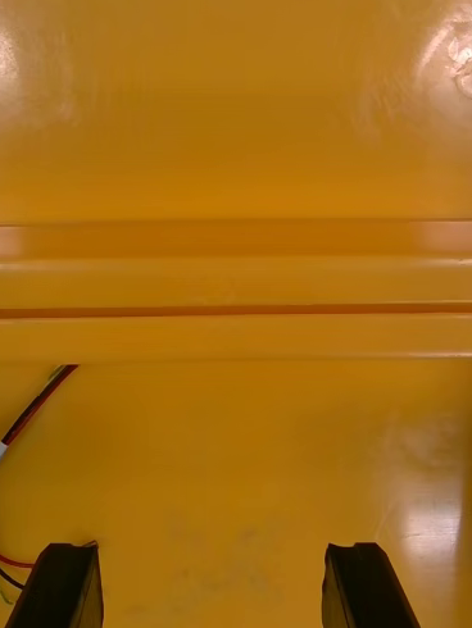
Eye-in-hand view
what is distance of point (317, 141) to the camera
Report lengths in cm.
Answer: 20.5 cm.
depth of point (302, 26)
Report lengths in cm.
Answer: 19.4 cm.
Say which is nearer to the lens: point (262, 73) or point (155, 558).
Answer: Point (262, 73).
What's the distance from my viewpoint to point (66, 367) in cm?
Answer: 22.3 cm.
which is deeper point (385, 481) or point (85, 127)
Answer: Point (385, 481).
